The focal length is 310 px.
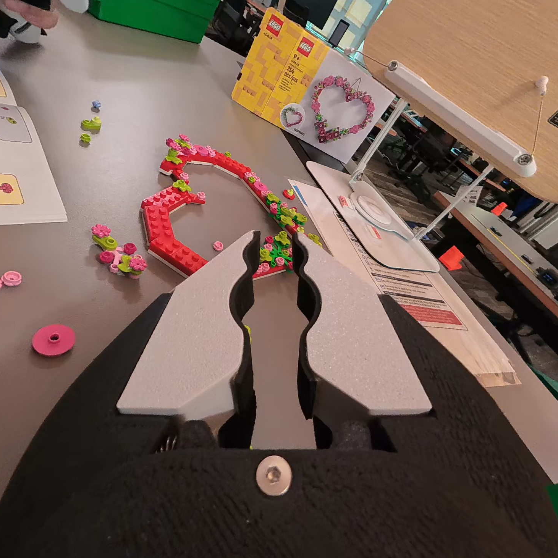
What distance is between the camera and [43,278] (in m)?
0.160

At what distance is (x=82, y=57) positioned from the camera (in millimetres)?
343

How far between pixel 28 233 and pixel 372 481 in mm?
207

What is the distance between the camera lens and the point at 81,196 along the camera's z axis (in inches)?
8.20

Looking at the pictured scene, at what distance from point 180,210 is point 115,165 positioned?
65mm

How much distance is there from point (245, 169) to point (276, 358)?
0.738ft

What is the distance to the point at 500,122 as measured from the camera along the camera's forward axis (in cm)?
34.0

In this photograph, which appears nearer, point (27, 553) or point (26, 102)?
point (27, 553)

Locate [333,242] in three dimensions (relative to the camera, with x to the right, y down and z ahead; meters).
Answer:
(0.062, -0.043, 0.351)

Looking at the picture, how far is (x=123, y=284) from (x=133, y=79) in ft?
1.075

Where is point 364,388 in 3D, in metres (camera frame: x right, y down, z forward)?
(0.019, 0.024, 0.069)

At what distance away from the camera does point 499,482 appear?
0.055 metres

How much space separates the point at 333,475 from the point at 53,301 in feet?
0.535

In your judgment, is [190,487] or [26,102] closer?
[190,487]

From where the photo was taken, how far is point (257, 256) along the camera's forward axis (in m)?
0.132

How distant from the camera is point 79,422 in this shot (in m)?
0.063

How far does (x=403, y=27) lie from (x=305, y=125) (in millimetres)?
198

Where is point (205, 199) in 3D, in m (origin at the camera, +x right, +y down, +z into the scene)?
(-0.068, -0.074, 0.279)

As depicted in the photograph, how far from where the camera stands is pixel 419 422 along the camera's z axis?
0.064 m

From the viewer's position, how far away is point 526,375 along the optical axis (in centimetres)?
37.8
